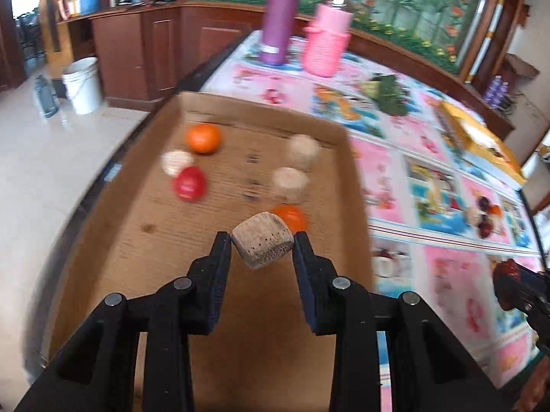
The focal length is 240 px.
Horizontally, relative to the cardboard tray @ (171,248), is the beige chunk left or right in the picture?
[a] right
[b] left
a

Is the cardboard tray @ (171,248) at a larger or smaller distance from the camera than the beige chunk? Select farther or closer.
[a] closer
[b] farther
b

Estimate the width of the beige chunk: is it above 0.05 m?
[a] No
[b] Yes
a

